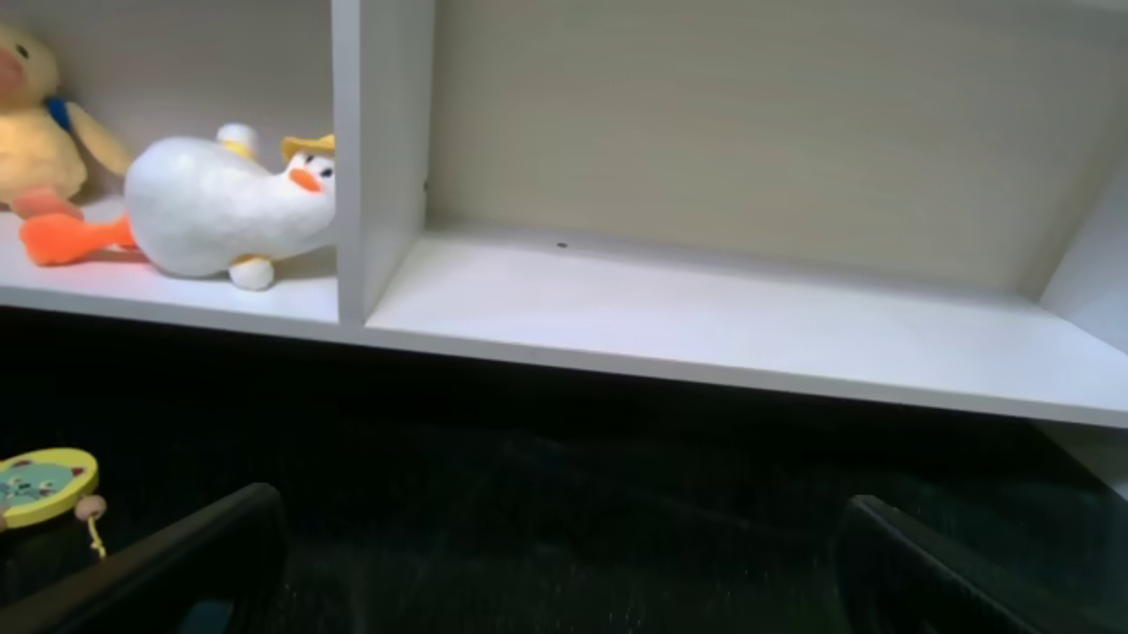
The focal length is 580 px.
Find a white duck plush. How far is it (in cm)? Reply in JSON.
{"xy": [221, 217], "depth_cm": 29.5}
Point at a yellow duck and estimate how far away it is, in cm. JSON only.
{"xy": [44, 122], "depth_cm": 36.3}
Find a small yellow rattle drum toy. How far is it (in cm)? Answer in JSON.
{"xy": [48, 478], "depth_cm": 28.4}
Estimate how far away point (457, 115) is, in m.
0.43
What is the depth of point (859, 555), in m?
0.09
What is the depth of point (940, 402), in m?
0.33
